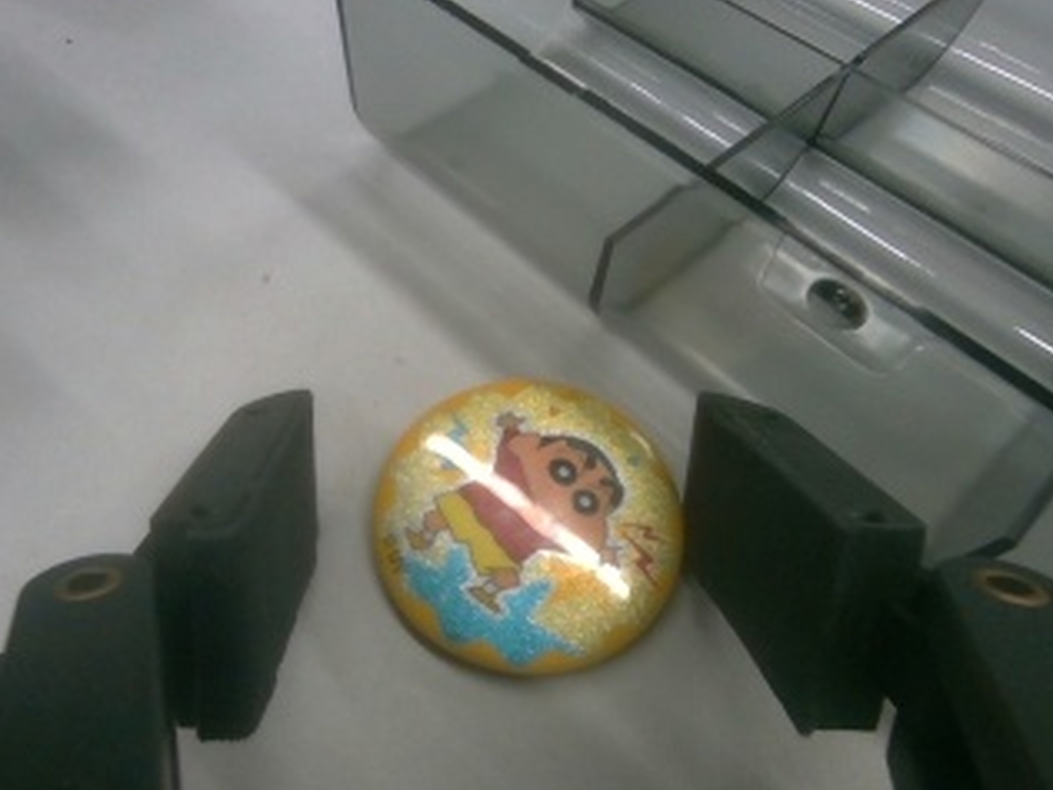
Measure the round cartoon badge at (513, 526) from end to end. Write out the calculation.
True size: about 4.3 cm
Opposite edges: (374, 526), (681, 526)
Size in the image = 681 - 374 = 307 px
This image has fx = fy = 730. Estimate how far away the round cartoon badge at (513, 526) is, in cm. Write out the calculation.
Depth = focal length * true size / size in the image = 730 * 4.3 / 307 = 10.2 cm
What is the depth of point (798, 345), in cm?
12.3
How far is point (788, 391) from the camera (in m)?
0.118
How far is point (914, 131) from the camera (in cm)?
14.9
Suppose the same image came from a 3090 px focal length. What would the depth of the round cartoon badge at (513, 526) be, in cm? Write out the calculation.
Depth = focal length * true size / size in the image = 3090 * 4.3 / 307 = 43.3 cm
